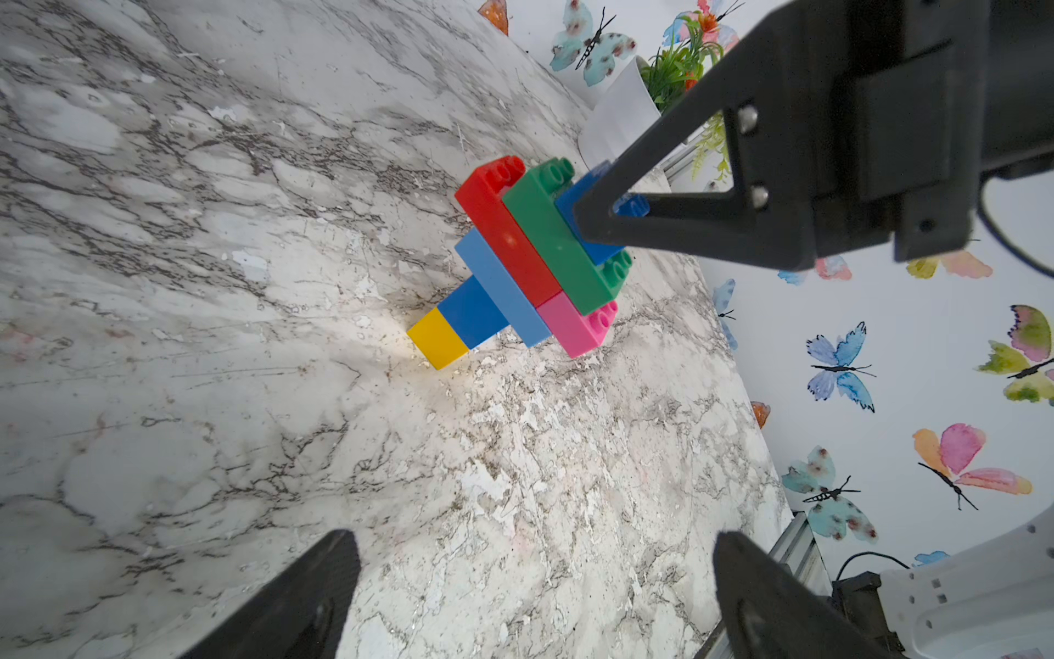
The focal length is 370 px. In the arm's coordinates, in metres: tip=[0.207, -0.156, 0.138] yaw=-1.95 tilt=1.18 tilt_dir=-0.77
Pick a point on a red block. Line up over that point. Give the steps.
Red block: pixel (530, 257)
Going straight down, the gripper lands at: (347, 561)
Gap right in the picture ≈ 0.010 m
Gap up in the picture ≈ 0.107 m
Picture right, in the arm's axes = (cos(yaw), sin(yaw)) = (cos(-1.95), sin(-1.95)) = (-0.370, -0.929)
Picture up, in the arm's axes = (-sin(yaw), cos(yaw)) = (0.929, -0.370)
Move = gap right × picture right + gap up × picture up = 0.010 × (-0.370, -0.929) + 0.107 × (0.929, -0.370) = (0.096, -0.049) m
New position = tip + move = (0.207, -0.156) + (0.096, -0.049) = (0.303, -0.205) m
Distance to move = √(0.096² + (-0.049)²) = 0.108 m
Lined up already (within 0.02 m)? 0.108 ≥ 0.02, so no
